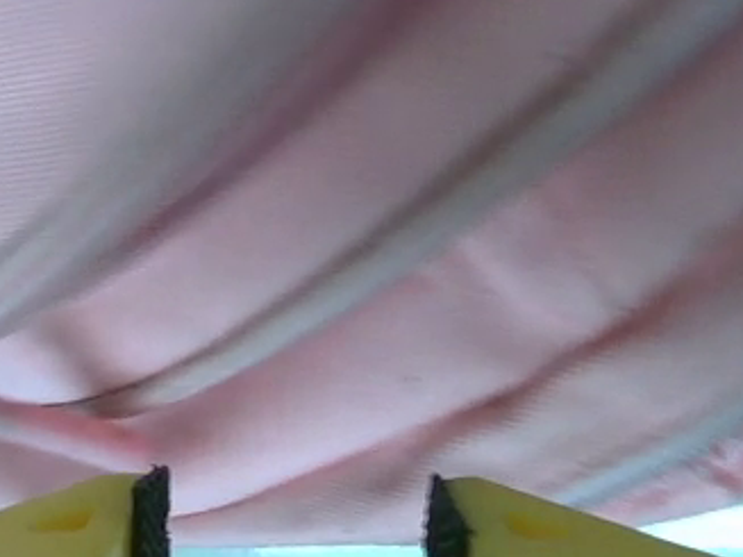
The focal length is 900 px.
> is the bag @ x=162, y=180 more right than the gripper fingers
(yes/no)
No
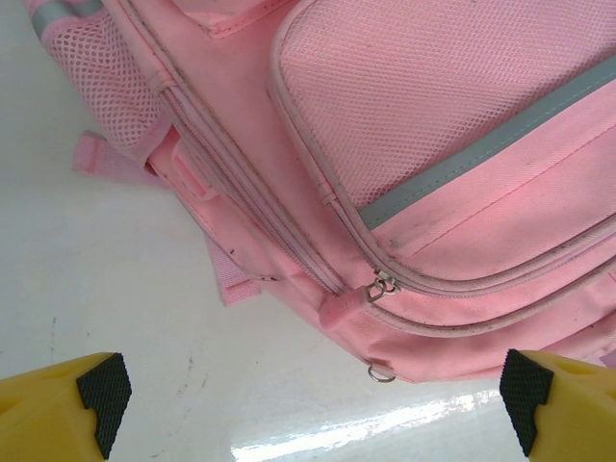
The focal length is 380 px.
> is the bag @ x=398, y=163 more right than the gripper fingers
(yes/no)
Yes
